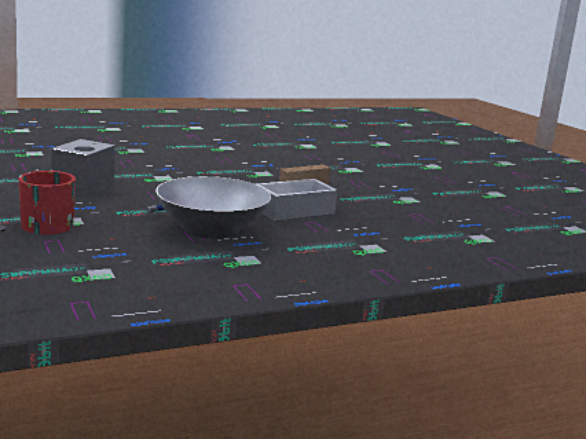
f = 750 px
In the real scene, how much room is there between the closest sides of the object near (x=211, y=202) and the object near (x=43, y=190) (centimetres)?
Approx. 11 centimeters
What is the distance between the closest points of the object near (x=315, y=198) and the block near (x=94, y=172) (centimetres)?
Approx. 23 centimeters
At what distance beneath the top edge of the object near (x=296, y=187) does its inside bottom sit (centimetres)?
Approx. 3 centimeters
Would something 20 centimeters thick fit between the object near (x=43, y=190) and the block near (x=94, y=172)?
Nope
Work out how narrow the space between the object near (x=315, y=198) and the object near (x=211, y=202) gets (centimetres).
Approx. 3 centimeters
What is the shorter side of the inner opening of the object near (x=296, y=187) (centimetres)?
Approx. 5 centimeters
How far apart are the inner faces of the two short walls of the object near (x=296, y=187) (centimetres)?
Approx. 10 centimeters
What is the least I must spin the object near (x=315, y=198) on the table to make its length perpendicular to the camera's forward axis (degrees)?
Approx. 32°
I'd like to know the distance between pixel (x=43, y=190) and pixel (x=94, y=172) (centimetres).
Approx. 18 centimeters
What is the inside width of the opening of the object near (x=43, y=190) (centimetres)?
Approx. 6 centimeters
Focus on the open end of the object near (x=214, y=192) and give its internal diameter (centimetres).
Approx. 15 centimeters
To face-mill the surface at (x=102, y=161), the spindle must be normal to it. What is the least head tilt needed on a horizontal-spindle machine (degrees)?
Approx. 0°
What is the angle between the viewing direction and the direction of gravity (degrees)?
Approx. 71°
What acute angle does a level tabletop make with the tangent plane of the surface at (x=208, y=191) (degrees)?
Approx. 55°
